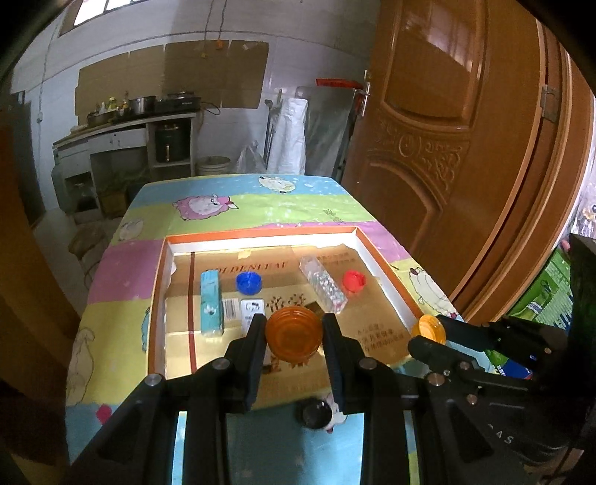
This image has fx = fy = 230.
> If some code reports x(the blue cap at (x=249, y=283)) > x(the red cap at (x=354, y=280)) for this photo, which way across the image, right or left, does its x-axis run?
left
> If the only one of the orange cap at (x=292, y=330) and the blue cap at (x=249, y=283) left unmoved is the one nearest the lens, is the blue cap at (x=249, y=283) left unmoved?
no
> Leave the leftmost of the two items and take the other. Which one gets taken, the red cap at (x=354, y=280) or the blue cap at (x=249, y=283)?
the red cap
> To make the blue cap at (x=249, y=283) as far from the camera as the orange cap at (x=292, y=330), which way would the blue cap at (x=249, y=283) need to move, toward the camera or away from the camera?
toward the camera
